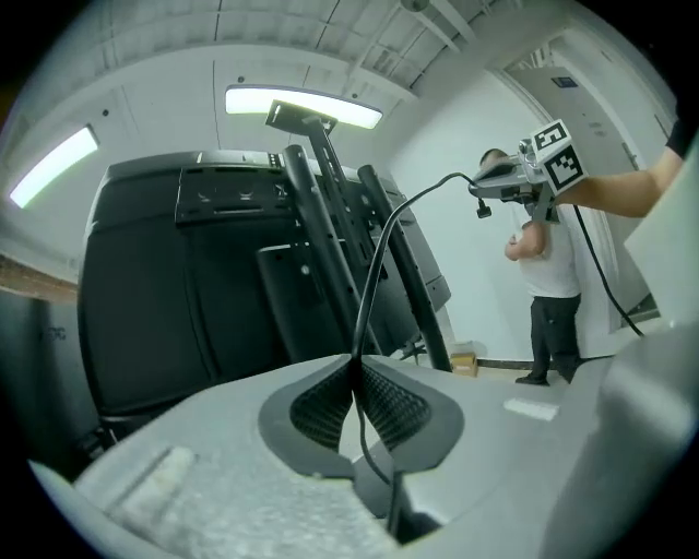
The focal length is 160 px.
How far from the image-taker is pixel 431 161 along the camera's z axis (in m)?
1.225

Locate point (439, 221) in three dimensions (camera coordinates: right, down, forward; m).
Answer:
(0.802, -0.522, 1.364)

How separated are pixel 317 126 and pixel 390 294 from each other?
1.823 feet

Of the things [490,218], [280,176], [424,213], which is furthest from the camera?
[424,213]

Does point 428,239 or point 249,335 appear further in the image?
point 428,239

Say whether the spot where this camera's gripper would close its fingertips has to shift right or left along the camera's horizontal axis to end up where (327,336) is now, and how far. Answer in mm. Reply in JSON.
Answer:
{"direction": "left", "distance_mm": 54}

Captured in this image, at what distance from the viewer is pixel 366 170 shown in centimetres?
40.0

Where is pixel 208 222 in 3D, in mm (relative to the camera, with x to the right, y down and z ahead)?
(-219, -85, 197)

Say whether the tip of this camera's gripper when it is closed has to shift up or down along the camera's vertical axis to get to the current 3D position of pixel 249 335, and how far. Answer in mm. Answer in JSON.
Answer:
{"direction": "down", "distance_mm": 44}

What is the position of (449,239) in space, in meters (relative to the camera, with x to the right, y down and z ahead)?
(0.874, -0.344, 1.336)

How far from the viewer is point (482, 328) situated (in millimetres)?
1222

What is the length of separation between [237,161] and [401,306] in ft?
1.962

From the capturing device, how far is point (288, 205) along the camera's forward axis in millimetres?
279

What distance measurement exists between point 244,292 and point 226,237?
0.358 ft

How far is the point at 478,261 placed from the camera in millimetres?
1157

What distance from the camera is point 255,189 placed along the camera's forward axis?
0.817 ft

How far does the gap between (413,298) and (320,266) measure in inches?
9.46

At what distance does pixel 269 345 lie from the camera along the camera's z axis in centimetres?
25.3

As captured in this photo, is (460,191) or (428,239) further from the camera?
(428,239)

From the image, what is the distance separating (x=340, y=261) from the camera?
0.838 feet

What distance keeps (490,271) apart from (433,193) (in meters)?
0.845

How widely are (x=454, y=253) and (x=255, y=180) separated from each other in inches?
60.35

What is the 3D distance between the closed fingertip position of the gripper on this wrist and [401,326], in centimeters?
32.8

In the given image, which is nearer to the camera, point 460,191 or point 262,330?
point 262,330

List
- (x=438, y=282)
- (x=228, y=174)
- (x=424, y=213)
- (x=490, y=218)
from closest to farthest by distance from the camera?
(x=228, y=174) < (x=438, y=282) < (x=490, y=218) < (x=424, y=213)

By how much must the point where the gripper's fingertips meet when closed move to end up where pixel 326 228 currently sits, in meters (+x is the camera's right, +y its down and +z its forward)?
(-0.050, -0.133, 0.147)

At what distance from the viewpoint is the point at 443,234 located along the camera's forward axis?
136.5 centimetres
